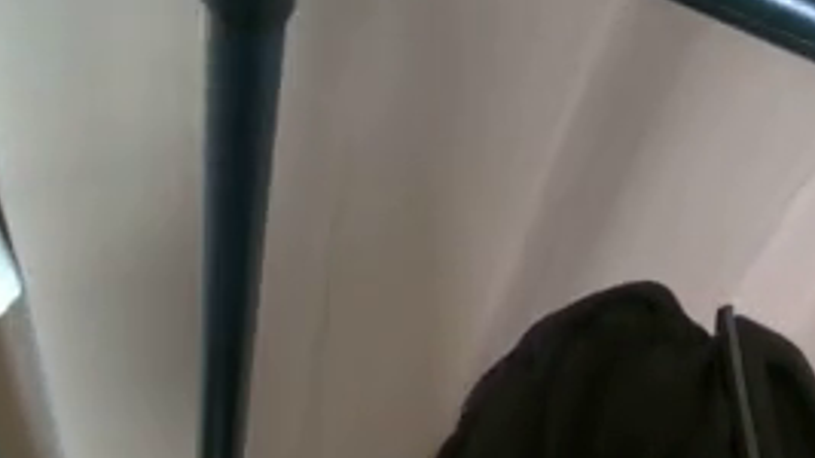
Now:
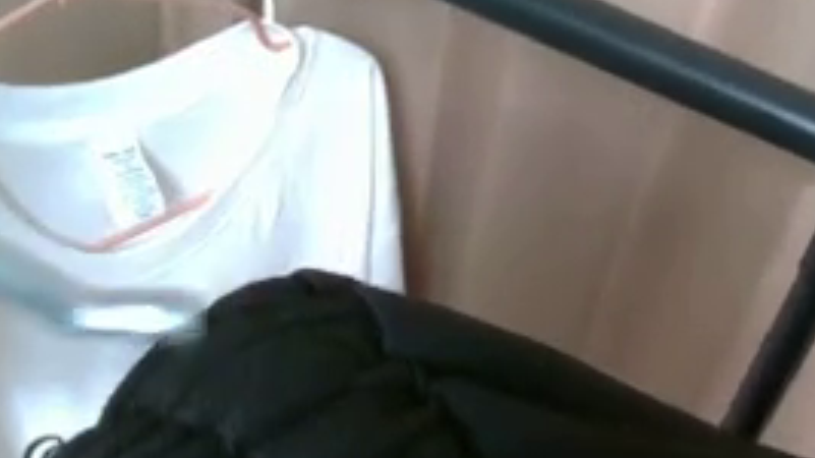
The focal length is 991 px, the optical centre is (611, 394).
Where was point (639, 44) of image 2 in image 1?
out of view
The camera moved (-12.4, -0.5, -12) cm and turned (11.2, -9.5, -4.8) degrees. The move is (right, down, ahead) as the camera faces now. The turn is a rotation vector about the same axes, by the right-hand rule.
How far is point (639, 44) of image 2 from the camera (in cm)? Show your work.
Same point in image 1: out of view, so can't triangulate
Depth ≈ 33.8 cm
